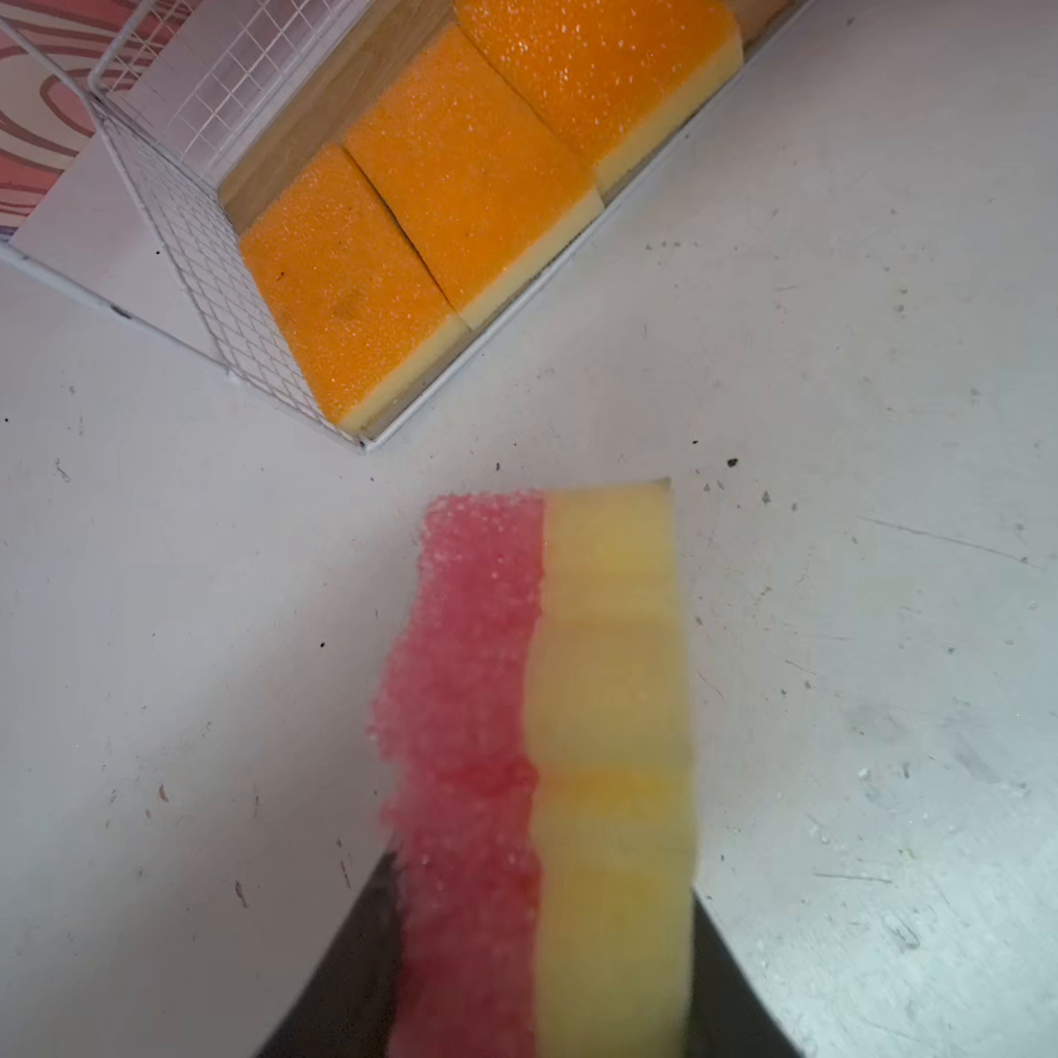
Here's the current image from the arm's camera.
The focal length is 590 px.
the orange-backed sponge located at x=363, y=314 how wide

Somewhere near 6.8 cm.

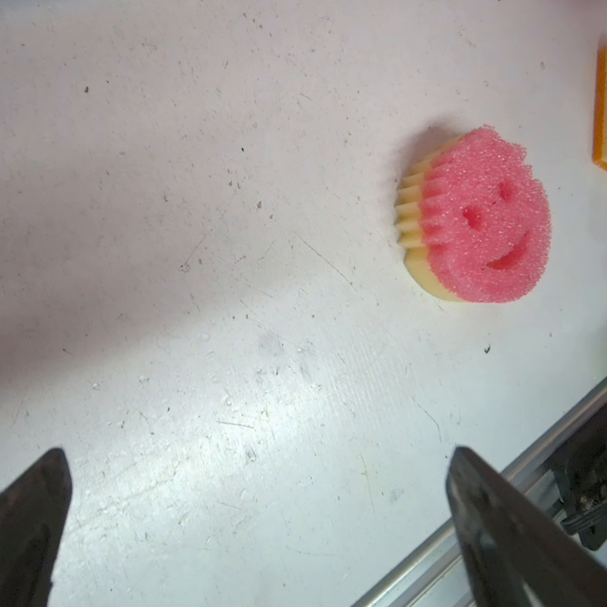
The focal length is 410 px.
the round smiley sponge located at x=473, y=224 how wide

Somewhere near 10.4 cm.

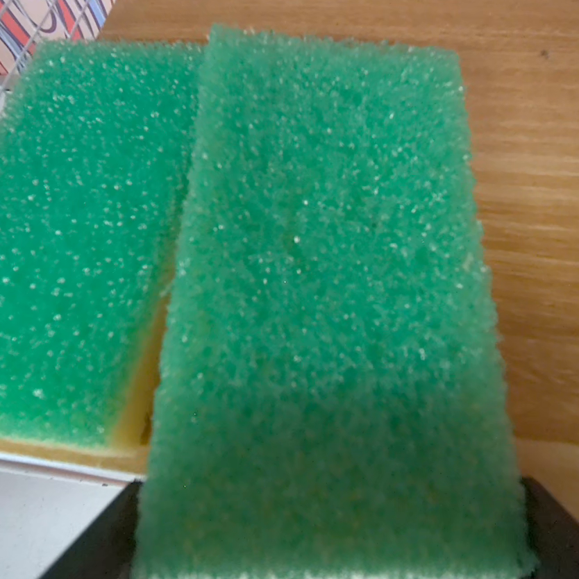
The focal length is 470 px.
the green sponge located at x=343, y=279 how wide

Somewhere near 6.5 cm.

